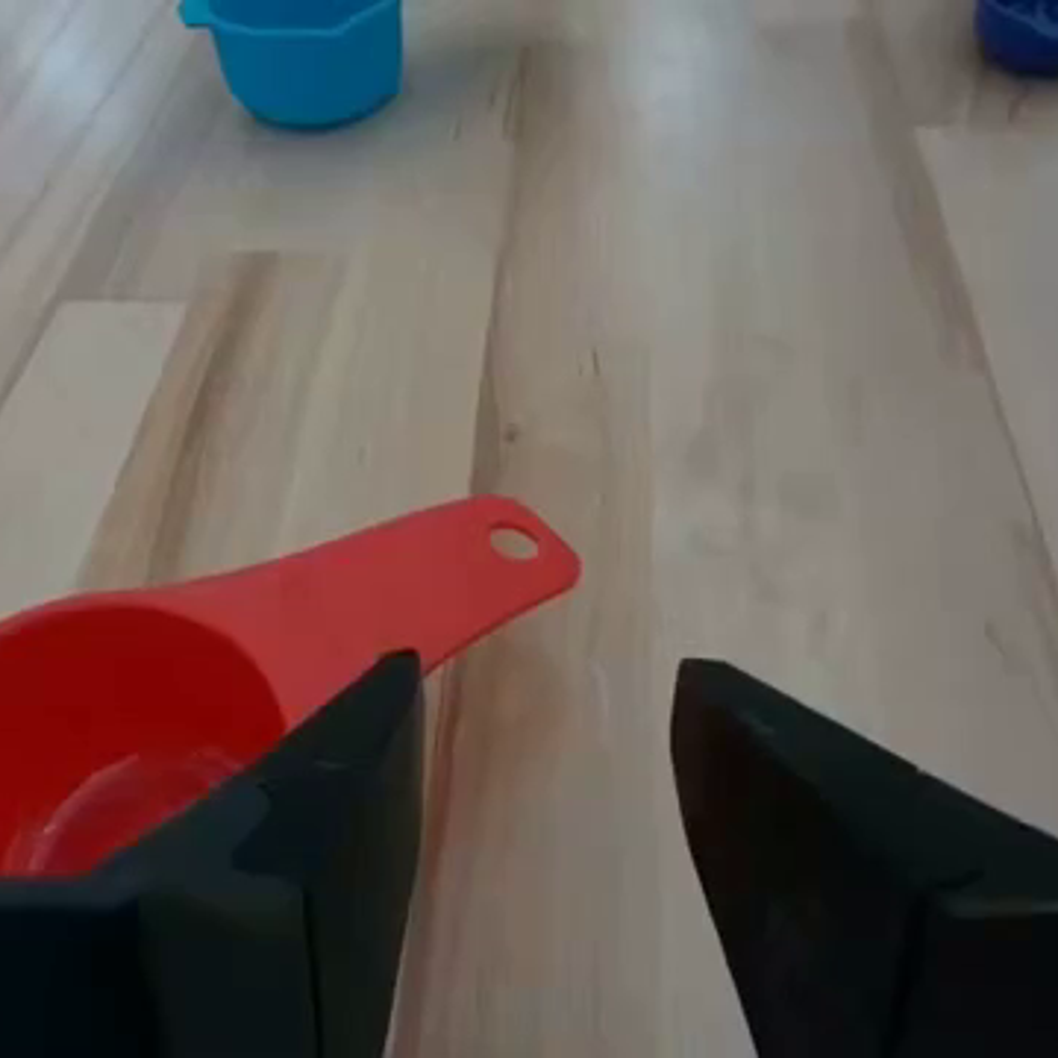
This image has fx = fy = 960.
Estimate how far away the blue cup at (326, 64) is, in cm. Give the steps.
Real span ~ 6.3 cm
Opposite edges: (221, 64), (401, 64)
Apparent span = 401 - 221 = 180 px
Depth = focal length * real span / apparent span = 960 * 6.3 / 180 = 33.6 cm
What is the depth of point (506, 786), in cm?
19.8
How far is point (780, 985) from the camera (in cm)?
7.7
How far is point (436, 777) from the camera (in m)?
0.200
